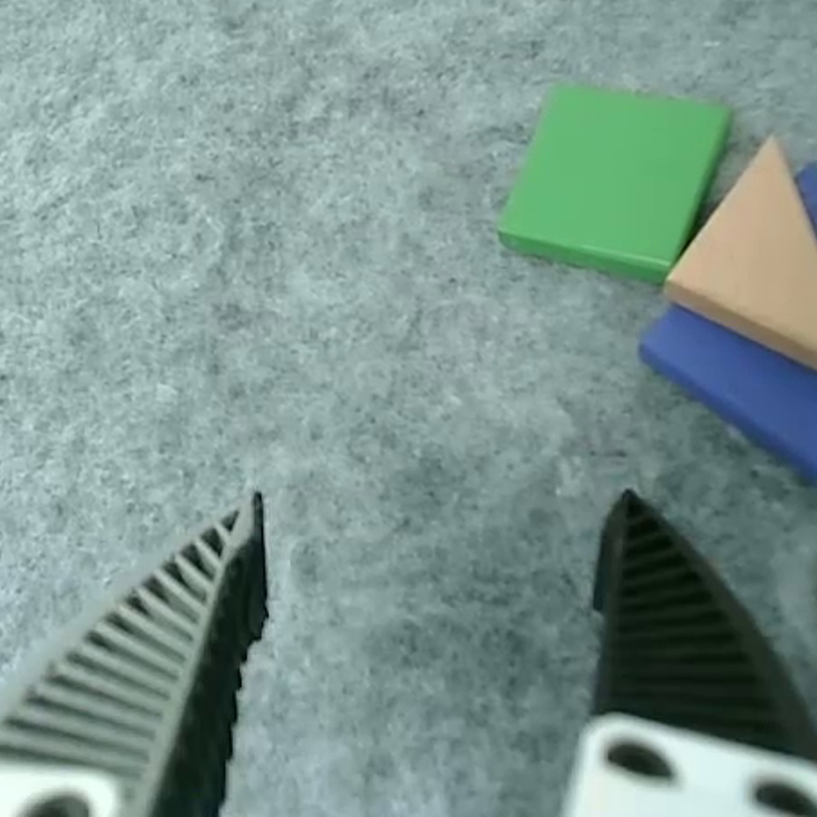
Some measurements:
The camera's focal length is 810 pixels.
In normalised coordinates running from -1 at the left edge to +1 at the right edge, is the green square at <614, 177>'s horizontal coordinate positive or negative?
(a) negative (b) positive
(b)
Turn the image a quarter turn anticlockwise: which of the tan triangle at <754, 275> or the purple triangle at <814, 421> is then nearer the left-hand edge?
(a) the purple triangle (b) the tan triangle
(b)
With the camera held level facing north, which way from centre lies the green square at <614, 177>, east or west?
(a) east (b) west
(a)
If the left and right halves of the photo were swapped, would the purple triangle at <814, 421> end up in the right half?
(a) yes (b) no
(b)
If the camera were level and pointing due south, would the purple triangle at <814, 421> be toward the east or west?
(a) west (b) east
(a)
